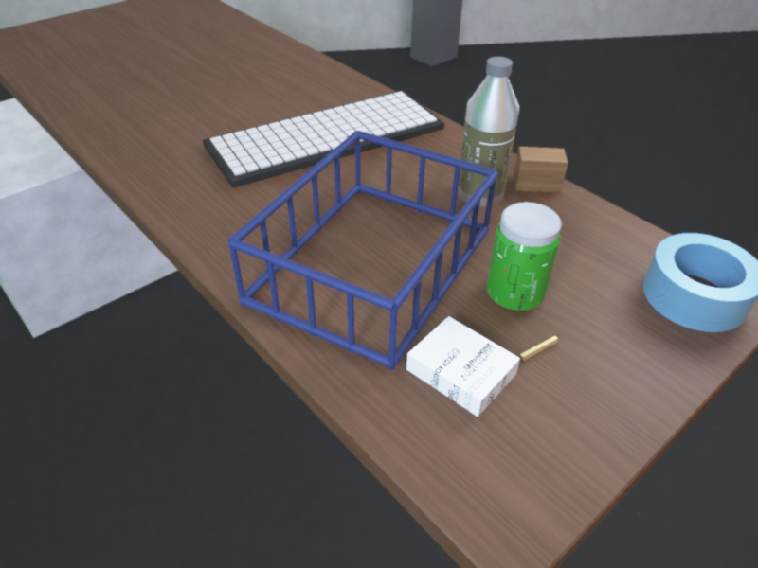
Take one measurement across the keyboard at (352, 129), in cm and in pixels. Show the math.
Actual span: about 35.4 cm
Endpoints: (216, 164), (428, 111)
Span in pixels = sqrt((428 - 216)^2 + (164 - 111)^2) = 219 px
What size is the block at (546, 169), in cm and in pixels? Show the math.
Actual span: about 6.9 cm
Endpoints: (515, 168), (565, 171)
Span in pixels = sqrt((565 - 515)^2 + (171 - 168)^2) = 50 px
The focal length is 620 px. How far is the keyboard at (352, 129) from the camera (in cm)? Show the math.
Depth = focal length * actual span / span in pixels = 620 * 35.4 / 219 = 100.2 cm
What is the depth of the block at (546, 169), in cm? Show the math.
Depth = focal length * actual span / span in pixels = 620 * 6.9 / 50 = 85.6 cm
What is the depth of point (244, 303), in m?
0.697
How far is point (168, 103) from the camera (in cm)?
106.2
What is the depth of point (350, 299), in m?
0.603
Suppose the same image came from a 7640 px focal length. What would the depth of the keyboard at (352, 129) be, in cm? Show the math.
Depth = focal length * actual span / span in pixels = 7640 * 35.4 / 219 = 1235.0 cm
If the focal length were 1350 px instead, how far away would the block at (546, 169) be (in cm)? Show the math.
Depth = focal length * actual span / span in pixels = 1350 * 6.9 / 50 = 186.3 cm
